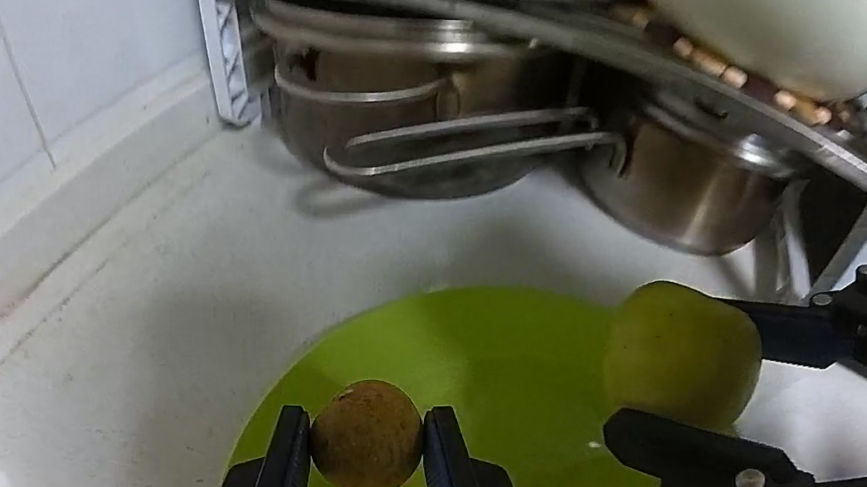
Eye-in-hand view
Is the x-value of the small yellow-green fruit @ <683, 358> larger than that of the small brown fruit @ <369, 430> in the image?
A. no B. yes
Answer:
B
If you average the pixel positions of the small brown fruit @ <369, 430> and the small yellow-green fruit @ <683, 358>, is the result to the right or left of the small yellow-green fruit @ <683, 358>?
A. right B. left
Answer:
B
